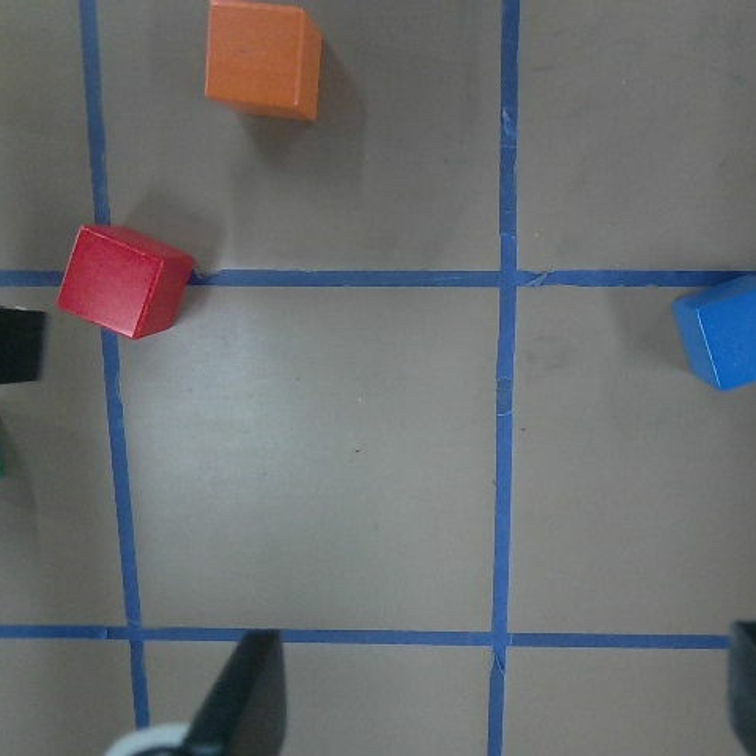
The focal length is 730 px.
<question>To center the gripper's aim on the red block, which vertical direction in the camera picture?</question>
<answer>That's a move up.</answer>
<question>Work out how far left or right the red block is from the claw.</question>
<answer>I'd say 18.9 centimetres left.</answer>
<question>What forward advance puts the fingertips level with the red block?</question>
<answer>That'd be 25.0 centimetres.</answer>
